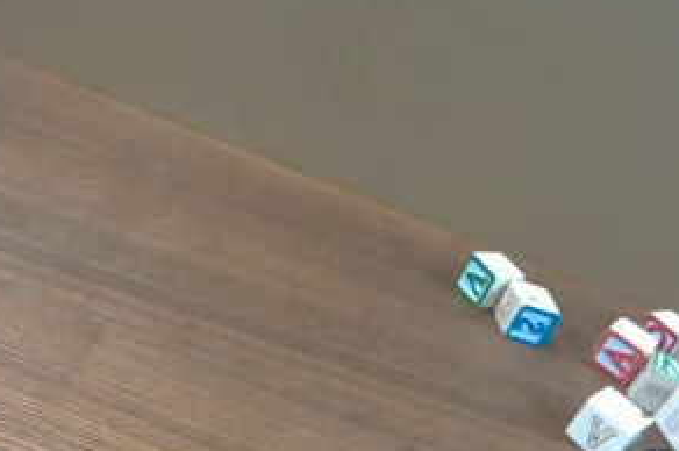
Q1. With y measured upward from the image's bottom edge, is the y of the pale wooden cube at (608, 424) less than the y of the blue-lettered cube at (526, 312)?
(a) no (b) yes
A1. (b)

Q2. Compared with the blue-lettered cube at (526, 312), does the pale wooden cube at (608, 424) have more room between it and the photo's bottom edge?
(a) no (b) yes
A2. (a)

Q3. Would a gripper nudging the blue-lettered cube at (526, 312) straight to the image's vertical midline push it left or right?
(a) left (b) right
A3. (a)

